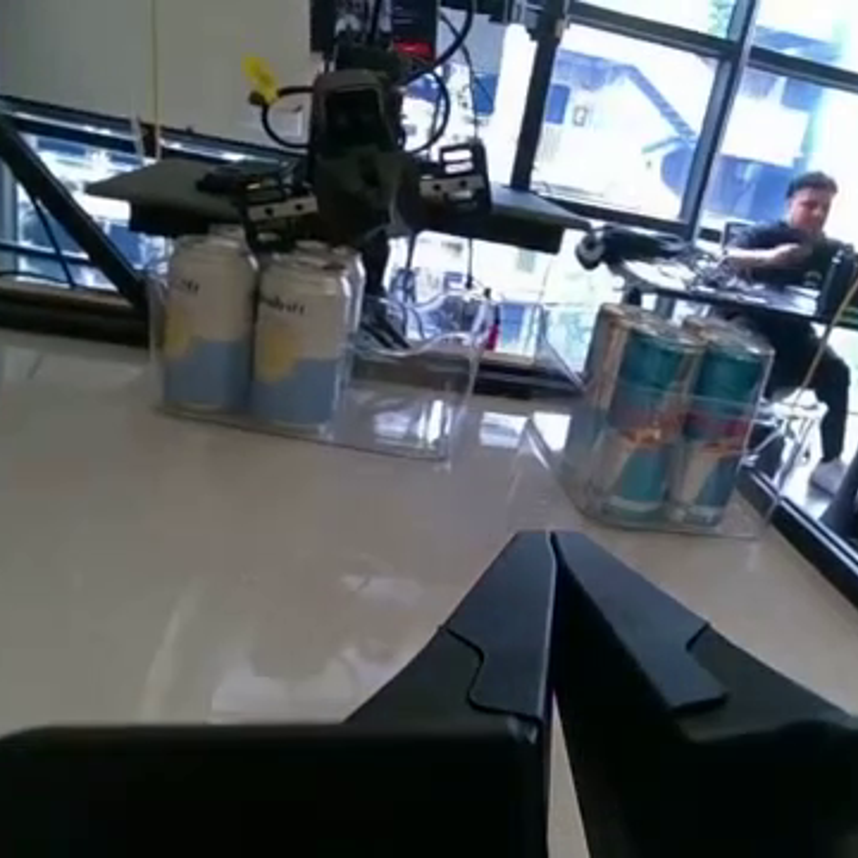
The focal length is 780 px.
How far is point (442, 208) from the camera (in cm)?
58.7
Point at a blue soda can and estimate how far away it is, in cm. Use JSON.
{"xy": [663, 353], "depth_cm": 52.5}
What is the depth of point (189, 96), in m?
2.280
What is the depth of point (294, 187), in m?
0.572
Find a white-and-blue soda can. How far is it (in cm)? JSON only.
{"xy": [213, 272], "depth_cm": 54.4}
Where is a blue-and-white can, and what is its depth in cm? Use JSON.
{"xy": [303, 287], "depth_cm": 55.6}
